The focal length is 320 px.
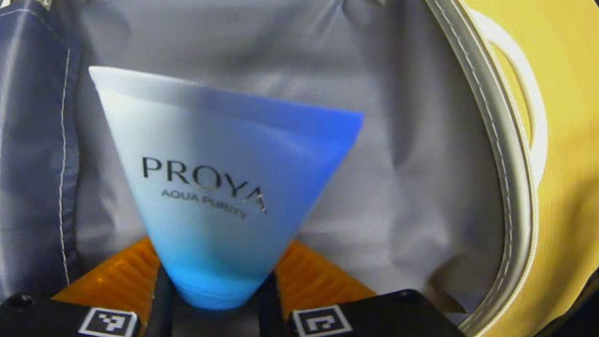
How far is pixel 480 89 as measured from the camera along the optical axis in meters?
0.117

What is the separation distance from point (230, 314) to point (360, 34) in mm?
182

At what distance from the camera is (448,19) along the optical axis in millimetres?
120

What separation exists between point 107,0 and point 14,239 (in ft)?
0.543

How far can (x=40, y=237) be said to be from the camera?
0.086 m

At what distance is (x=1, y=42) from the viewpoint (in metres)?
0.072

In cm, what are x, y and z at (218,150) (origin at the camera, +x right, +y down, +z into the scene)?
(-1.7, -0.4, 6.5)

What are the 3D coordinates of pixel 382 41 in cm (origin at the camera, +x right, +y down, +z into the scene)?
(5.1, -7.7, 16.0)

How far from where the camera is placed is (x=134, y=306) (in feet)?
0.273

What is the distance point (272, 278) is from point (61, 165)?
101 millimetres

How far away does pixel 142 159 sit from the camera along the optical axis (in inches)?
2.66

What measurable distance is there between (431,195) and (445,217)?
0.016 metres

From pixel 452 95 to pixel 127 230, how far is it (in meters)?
0.169

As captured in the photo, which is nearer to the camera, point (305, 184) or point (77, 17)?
point (305, 184)

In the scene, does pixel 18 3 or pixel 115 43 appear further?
pixel 115 43

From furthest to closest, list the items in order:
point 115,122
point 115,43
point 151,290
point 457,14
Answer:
1. point 115,43
2. point 457,14
3. point 151,290
4. point 115,122

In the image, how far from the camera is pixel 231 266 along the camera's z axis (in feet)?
0.316

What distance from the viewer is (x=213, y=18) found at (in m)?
0.156

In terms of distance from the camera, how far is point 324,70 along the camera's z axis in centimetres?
16.6

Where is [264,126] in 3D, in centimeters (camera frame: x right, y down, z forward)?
(-0.7, -1.0, 6.3)

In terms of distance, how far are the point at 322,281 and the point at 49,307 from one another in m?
0.092

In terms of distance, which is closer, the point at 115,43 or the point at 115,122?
the point at 115,122

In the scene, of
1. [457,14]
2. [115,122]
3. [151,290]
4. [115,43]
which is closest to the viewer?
[115,122]
